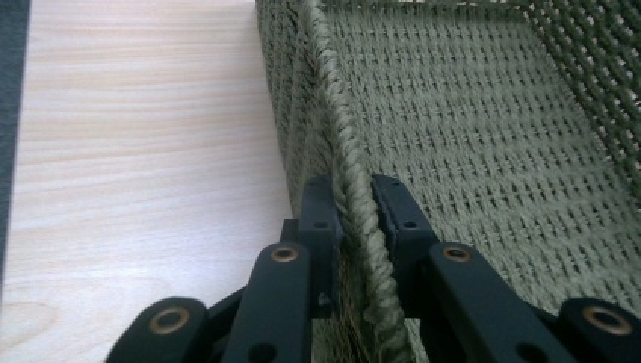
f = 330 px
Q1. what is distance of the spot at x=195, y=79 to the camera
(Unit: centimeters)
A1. 22.2 centimeters

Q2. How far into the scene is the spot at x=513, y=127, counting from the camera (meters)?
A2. 0.252 meters

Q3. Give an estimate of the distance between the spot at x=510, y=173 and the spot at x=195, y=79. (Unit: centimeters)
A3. 23.1 centimeters

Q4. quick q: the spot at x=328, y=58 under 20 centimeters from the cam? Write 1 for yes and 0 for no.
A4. 1

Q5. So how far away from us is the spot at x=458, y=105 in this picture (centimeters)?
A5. 25.1 centimeters

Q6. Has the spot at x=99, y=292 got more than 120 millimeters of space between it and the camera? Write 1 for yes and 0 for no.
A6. 1

